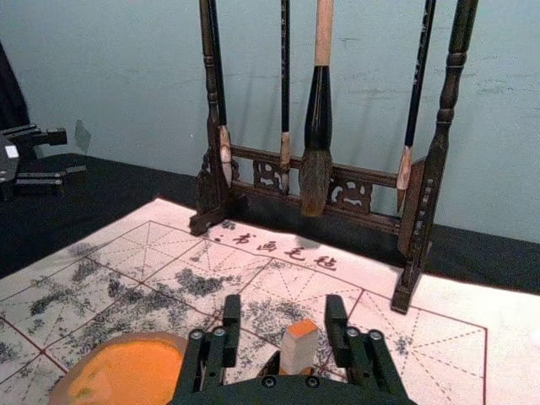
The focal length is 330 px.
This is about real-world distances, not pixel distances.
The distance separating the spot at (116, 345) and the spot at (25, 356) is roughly 80mm.
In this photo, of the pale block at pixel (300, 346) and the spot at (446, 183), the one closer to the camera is the pale block at pixel (300, 346).
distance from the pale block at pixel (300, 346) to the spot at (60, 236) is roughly 384mm
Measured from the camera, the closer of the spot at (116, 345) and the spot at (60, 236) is the spot at (116, 345).
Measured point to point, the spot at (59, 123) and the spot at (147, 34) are 371mm apart.
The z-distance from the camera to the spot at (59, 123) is 768mm.
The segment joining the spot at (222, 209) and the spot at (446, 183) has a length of 283mm.
